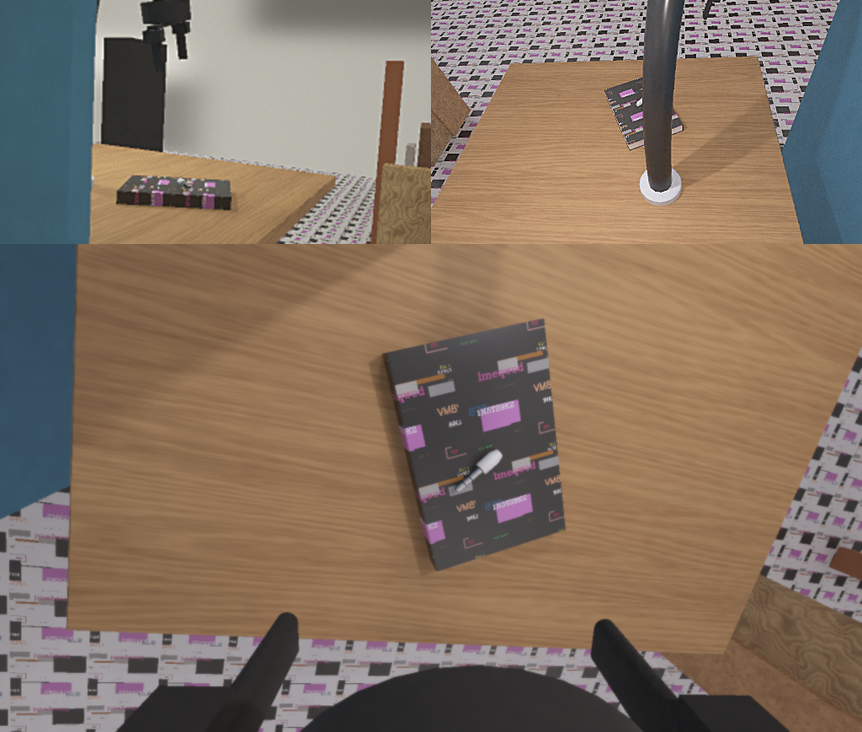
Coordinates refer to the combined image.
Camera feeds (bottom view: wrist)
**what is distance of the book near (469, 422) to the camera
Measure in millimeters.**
Looks like 368 mm.

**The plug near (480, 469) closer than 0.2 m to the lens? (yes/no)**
No.

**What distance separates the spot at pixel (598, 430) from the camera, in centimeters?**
Its depth is about 43.2 cm.

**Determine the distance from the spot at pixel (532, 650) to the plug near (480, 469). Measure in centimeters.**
128.1 cm

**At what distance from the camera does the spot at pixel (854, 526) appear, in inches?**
I'd say 68.0 in.

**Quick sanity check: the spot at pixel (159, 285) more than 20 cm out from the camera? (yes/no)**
Yes.

